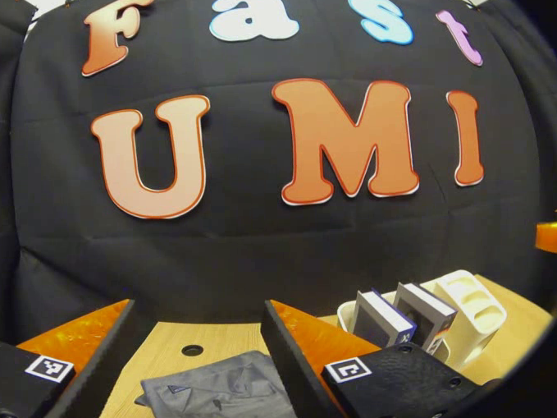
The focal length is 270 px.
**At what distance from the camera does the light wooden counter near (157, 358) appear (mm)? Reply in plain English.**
The camera is separated from the light wooden counter near (157, 358) by 529 mm.

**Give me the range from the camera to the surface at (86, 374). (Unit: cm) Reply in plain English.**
Measured from the camera, the surface at (86, 374) is 5.6 cm away.

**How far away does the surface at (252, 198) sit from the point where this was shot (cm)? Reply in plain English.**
The surface at (252, 198) sits 60.4 cm from the camera.

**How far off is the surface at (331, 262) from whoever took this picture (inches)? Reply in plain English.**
The camera sees the surface at (331, 262) at a depth of 27.3 in.

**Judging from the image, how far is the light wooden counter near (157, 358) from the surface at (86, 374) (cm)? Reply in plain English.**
The real-world distance between the light wooden counter near (157, 358) and the surface at (86, 374) is approximately 64.6 cm.

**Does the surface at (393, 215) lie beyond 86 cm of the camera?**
No.

